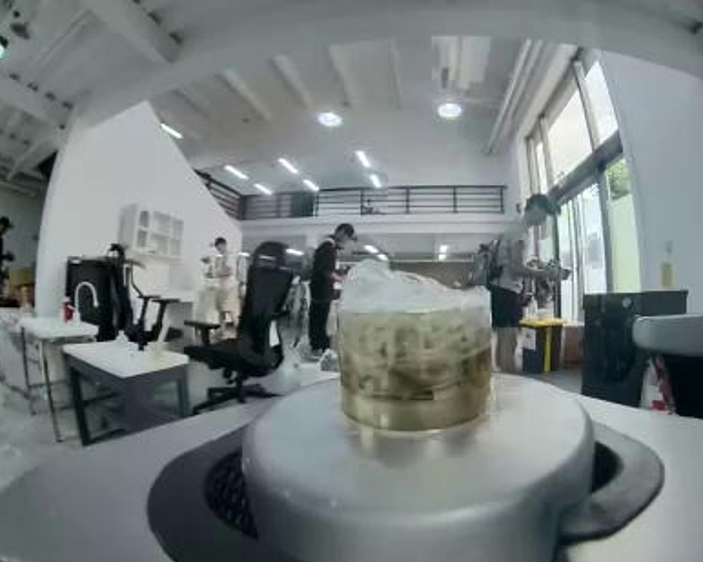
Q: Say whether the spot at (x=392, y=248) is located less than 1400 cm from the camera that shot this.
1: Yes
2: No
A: 1
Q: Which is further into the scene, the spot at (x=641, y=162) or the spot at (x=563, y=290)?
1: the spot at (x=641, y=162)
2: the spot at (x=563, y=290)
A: 2
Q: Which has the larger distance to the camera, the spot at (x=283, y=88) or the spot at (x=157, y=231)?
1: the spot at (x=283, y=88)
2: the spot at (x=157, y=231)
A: 1
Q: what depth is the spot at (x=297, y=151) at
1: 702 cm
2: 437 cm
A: 1
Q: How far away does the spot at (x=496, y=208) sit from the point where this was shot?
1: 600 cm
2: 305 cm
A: 1
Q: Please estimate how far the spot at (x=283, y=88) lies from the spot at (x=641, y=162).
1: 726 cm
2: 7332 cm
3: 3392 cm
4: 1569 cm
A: 1
